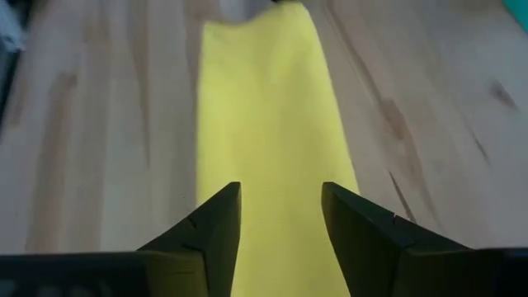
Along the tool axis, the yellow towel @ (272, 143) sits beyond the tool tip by 0.096m.
